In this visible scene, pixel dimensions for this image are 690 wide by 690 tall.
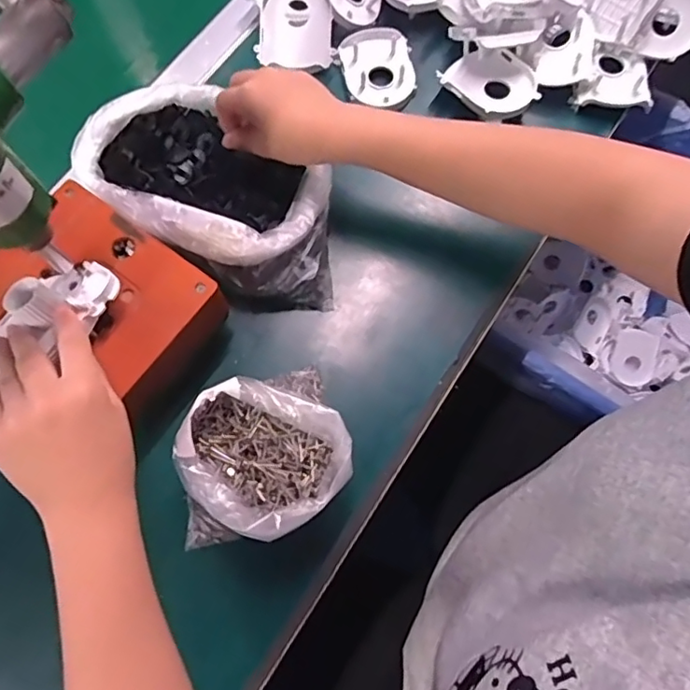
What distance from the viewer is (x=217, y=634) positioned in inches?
14.76

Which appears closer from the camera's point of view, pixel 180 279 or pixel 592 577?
pixel 592 577

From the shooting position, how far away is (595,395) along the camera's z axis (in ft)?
1.965

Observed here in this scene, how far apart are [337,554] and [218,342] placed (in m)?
0.189

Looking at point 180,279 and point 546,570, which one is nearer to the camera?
point 546,570

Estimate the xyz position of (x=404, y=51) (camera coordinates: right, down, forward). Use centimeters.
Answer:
(5.6, -27.7, 53.3)

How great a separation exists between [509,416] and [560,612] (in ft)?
1.144

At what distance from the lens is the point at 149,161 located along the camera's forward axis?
1.557 ft

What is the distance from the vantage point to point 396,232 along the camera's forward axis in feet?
1.683

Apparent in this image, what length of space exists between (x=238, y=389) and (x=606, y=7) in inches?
18.46

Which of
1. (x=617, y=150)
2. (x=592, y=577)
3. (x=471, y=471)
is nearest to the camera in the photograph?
(x=592, y=577)

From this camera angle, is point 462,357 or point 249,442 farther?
point 462,357

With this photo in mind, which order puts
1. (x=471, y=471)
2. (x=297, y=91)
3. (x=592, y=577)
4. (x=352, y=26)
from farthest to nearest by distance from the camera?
(x=471, y=471)
(x=352, y=26)
(x=297, y=91)
(x=592, y=577)

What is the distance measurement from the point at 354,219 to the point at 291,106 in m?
0.121

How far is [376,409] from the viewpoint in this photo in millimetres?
459

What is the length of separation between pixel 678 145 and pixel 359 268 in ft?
1.632

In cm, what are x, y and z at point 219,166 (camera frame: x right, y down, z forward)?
(-10.8, -15.3, 48.3)

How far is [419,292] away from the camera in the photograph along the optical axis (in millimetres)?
477

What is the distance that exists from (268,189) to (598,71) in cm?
31.5

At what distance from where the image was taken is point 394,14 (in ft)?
1.765

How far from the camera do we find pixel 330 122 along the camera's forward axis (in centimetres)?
42.4

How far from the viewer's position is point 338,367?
0.464 metres

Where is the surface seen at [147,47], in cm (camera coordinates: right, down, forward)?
(-36.2, -54.4, 102.4)
